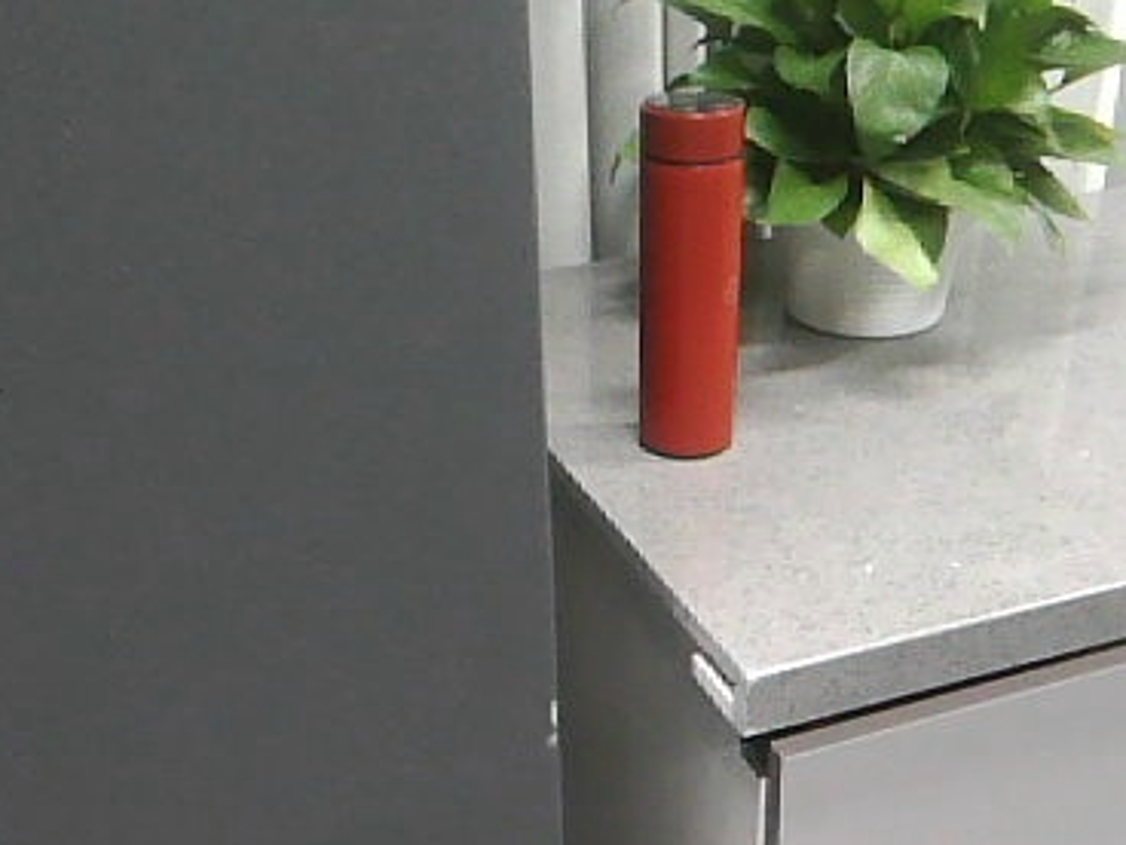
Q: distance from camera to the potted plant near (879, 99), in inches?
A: Along the camera's viewing axis, the potted plant near (879, 99) is 37.9 inches out.
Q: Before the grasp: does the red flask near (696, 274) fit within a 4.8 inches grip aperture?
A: yes
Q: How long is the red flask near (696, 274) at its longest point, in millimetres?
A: Physically, the red flask near (696, 274) is about 227 millimetres in length.
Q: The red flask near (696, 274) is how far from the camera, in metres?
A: In camera coordinates, the red flask near (696, 274) has a depth of 0.921 metres.
